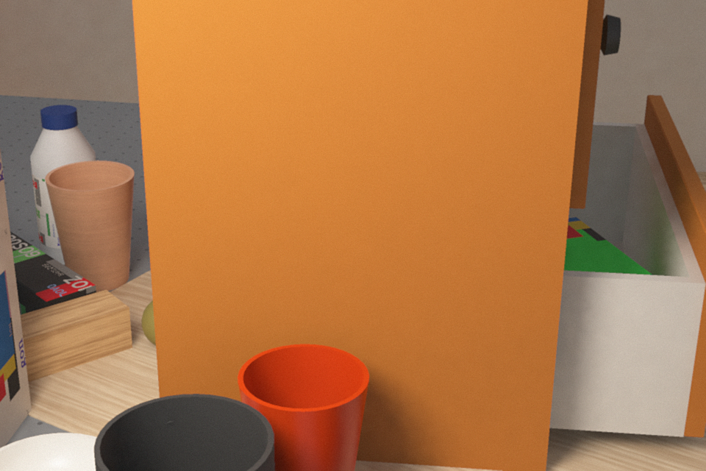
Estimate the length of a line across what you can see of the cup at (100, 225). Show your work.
Physical span ≈ 6.0 cm
Edge pixels: (55, 224), (131, 227)
Span in the image = √((131 − 55)² + (227 − 224)²) = 76 px
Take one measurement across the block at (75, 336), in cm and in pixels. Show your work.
Physical span ≈ 4.8 cm
Edge pixels: (66, 302), (83, 363)
Span in the image = √((83 − 66)² + (363 − 302)²) = 63 px
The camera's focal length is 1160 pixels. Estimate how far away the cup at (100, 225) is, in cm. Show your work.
Distance = focal length × physical span ÷ span in the image = 1160 × 6.0 ÷ 76 = 91.6 cm
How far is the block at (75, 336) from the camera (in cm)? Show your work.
Distance = focal length × physical span ÷ span in the image = 1160 × 4.8 ÷ 63 = 88.4 cm
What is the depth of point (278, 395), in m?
0.69
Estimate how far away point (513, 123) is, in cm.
63.9
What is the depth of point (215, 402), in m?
0.63
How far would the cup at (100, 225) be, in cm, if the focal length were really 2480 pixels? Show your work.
Distance = focal length × physical span ÷ span in the image = 2480 × 6.0 ÷ 76 = 195.8 cm
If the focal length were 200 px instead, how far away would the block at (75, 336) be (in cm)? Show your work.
Distance = focal length × physical span ÷ span in the image = 200 × 4.8 ÷ 63 = 15.2 cm
